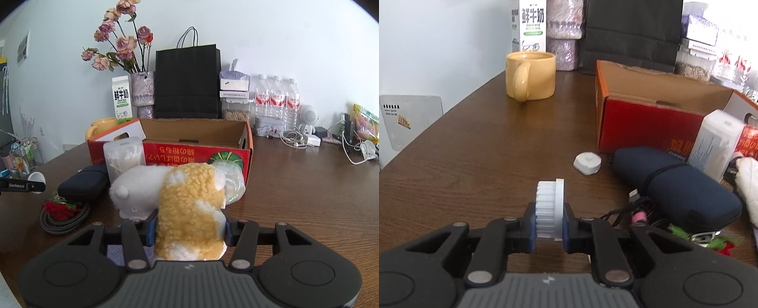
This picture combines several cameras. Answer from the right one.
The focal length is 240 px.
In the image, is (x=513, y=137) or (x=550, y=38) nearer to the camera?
(x=513, y=137)

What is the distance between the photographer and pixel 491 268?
0.201ft

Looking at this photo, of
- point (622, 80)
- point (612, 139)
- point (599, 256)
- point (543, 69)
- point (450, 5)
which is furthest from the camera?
point (450, 5)

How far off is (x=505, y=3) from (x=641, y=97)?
0.527m

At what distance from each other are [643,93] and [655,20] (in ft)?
0.787

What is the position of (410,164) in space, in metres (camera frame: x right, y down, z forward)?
(-0.188, 0.013, 0.233)

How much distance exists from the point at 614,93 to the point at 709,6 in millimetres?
503

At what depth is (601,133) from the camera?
268mm

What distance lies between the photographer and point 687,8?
527 mm

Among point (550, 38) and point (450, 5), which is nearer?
point (550, 38)

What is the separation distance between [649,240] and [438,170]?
9.06 inches

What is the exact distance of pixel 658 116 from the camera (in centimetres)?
24.4

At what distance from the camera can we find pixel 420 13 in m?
0.638

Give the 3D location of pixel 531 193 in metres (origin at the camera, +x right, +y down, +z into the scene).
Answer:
(-0.035, 0.037, 0.218)

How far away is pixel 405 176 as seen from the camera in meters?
0.215

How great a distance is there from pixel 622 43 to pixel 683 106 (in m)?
0.237

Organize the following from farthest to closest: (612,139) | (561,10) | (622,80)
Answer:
(561,10)
(622,80)
(612,139)

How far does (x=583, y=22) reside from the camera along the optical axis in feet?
1.819

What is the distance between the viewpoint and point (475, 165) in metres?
0.245

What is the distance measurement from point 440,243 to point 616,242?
68 mm

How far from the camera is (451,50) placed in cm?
71.7

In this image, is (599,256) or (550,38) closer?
(599,256)

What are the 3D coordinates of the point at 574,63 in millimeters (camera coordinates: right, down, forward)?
(20, -252, 622)
